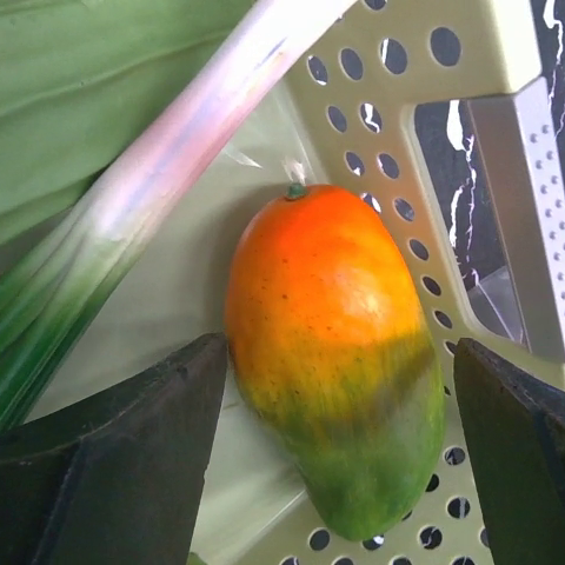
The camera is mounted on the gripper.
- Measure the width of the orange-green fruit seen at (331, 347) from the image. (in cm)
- I'd estimate 5.6 cm.
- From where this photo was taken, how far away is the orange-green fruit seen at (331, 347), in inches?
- Depth: 5.2 in.
